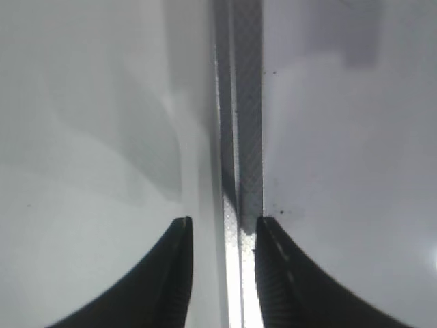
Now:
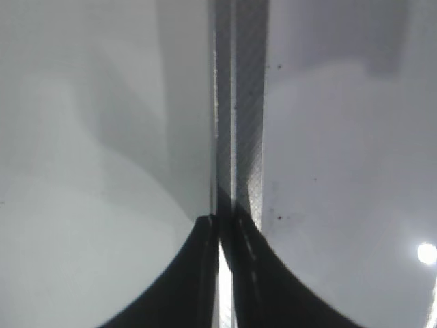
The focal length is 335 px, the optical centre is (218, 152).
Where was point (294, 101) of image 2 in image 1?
[290, 108]
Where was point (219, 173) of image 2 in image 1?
[224, 174]
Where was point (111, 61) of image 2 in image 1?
[127, 77]
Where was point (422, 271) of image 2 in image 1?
[419, 267]
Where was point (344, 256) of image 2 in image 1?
[344, 253]
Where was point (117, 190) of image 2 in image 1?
[132, 193]
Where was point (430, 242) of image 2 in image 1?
[425, 238]
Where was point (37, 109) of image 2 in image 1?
[62, 121]
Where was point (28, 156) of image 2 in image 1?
[53, 163]
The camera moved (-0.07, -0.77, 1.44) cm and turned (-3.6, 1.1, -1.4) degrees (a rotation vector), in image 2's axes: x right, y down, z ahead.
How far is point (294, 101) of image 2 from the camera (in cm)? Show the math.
Same point in image 1: (290, 108)
Lens distortion: small
With the camera's turn undone = (290, 108) rotated by (3.6, -1.1, 1.4) degrees = (285, 88)
Parallax in y = 88 - 101 = -13 px
Pixels from centre = 88 - 152 = -64 px
Depth = (focal length · move down - pixels from centre · move ahead) / parallax = (335 · (-0.77) - (-64) · 1.44) / (-13) = (-257.95 - (-92.16)) / (-13) = -165.79 / (-13) = 12.8 cm
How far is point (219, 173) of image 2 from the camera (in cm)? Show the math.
Same point in image 1: (224, 174)
Lens distortion: small
With the camera's turn undone = (224, 174) rotated by (3.6, -1.1, 1.4) degrees = (217, 153)
Parallax in y = 153 - 173 = -20 px
Pixels from centre = 153 - 152 = 1 px
Depth = (focal length · move down - pixels from centre · move ahead) / parallax = (335 · (-0.77) - 1 · 1.44) / (-20) = (-257.95 - 1.44) / (-20) = -259.39 / (-20) = 13.0 cm
